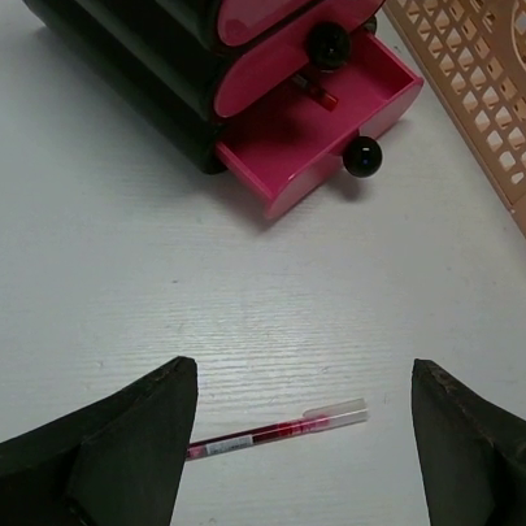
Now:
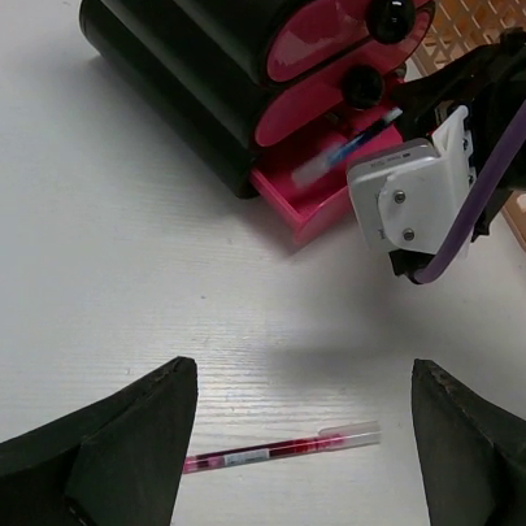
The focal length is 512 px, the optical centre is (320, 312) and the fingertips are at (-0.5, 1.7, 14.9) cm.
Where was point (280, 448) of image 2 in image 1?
[264, 433]
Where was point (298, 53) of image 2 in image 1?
[254, 14]
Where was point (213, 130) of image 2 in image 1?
[171, 102]
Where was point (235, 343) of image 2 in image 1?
[211, 327]
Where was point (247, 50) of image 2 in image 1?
[193, 12]
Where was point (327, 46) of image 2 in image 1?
[286, 3]
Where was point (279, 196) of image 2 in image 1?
[246, 169]
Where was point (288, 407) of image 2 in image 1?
[270, 390]
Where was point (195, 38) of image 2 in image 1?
[140, 1]
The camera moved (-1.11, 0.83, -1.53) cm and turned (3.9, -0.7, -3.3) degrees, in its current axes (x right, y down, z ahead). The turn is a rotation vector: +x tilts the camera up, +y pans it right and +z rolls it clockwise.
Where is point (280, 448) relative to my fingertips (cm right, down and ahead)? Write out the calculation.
Match in image 1: (264, 433)
Lens distortion: small
Without the rotation = (264, 433) rotated by (-3.9, 0.7, 3.3) degrees = (261, 467)
Disparity in x = 261 - 280 = -19 px
Pixels from centre = 261 - 320 = -59 px
Depth = (focal length · move right - pixels from centre · move ahead) / disparity = (512 · (-1.11) - (-59) · (-1.53)) / (-19) = (-568.32 - 90.27) / (-19) = -658.59 / (-19) = 34.7 cm
Right of the camera = (x - centre x) · depth / focal length = (280 - 320) · 34.7 / 512 = -2.7 cm
Down from the camera = (y - centre y) · depth / focal length = (448 - 312) · 34.7 / 512 = 9.2 cm
Offset = (right, down, depth) - fingertips = (-2.7, 9.2, 34.7) - (-0.5, 1.7, 14.9) = (-2.2, 7.5, 19.8) cm
Between the fingers? no
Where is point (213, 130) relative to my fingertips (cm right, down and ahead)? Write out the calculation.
Match in image 1: (171, 102)
Lens distortion: small
Without the rotation = (171, 102) rotated by (-3.9, 0.7, 3.3) degrees = (192, 135)
Disparity in x = 192 - 213 = -21 px
Pixels from centre = 192 - 320 = -128 px
Depth = (focal length · move right - pixels from centre · move ahead) / disparity = (512 · (-1.11) - (-128) · (-1.53)) / (-21) = (-568.32 - 195.84) / (-21) = -764.16 / (-21) = 36.4 cm
Right of the camera = (x - centre x) · depth / focal length = (213 - 320) · 36.4 / 512 = -7.6 cm
Down from the camera = (y - centre y) · depth / focal length = (130 - 312) · 36.4 / 512 = -12.9 cm
Offset = (right, down, depth) - fingertips = (-7.6, -12.9, 36.4) - (-0.5, 1.7, 14.9) = (-7.1, -14.6, 21.5) cm
Between the fingers? no
